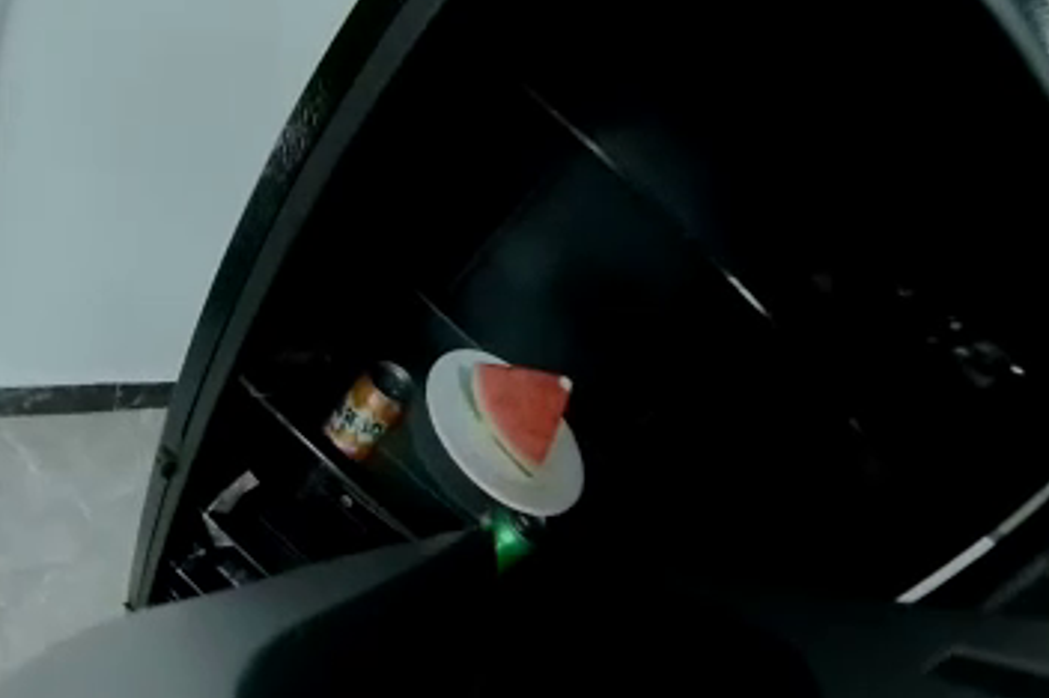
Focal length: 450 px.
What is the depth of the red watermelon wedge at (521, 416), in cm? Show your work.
Actual size: about 6.5 cm
Opposite edges: (472, 400), (554, 428)
Size in pixels = sqrt((554 - 472)^2 + (428 - 400)^2) = 87 px
Distance = focal length * actual size / size in pixels = 450 * 6.5 / 87 = 33.6 cm
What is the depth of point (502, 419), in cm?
33.2
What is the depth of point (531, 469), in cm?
32.7
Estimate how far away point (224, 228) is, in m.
0.614
